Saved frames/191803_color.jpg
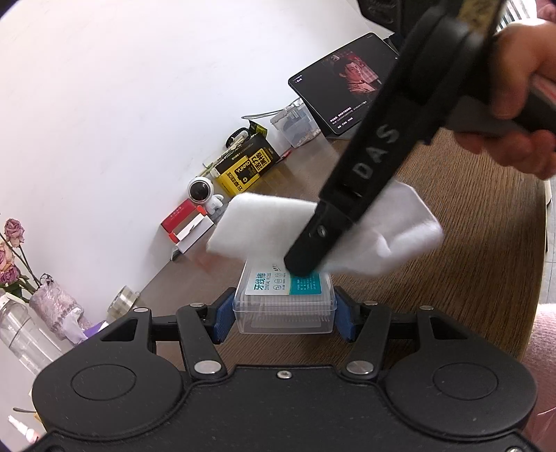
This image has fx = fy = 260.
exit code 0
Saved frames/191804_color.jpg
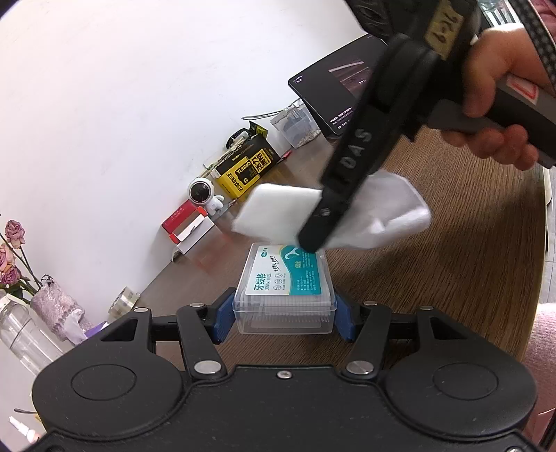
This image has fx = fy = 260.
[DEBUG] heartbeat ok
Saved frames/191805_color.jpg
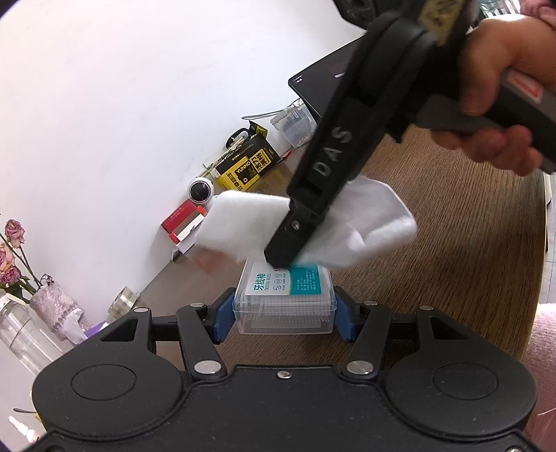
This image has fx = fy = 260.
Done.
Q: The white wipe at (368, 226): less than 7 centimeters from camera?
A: no
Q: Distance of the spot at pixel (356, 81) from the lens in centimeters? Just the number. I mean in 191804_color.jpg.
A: 50.7
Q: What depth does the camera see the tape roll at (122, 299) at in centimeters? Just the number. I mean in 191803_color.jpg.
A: 56.7
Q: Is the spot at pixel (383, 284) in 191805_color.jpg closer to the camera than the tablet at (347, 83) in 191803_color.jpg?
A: yes
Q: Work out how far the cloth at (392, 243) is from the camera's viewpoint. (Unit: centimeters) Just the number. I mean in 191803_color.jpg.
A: 11.8
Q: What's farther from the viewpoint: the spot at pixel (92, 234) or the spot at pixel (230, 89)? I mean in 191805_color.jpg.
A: spot at pixel (230, 89)
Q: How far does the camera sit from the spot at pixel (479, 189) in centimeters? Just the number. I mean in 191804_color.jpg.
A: 14.5
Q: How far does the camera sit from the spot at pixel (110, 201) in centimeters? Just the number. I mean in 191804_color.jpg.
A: 61.6
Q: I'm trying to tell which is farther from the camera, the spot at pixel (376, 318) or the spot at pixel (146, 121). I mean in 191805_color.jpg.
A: spot at pixel (146, 121)
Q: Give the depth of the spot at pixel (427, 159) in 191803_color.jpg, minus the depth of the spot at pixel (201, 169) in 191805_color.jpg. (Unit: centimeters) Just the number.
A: -52.8
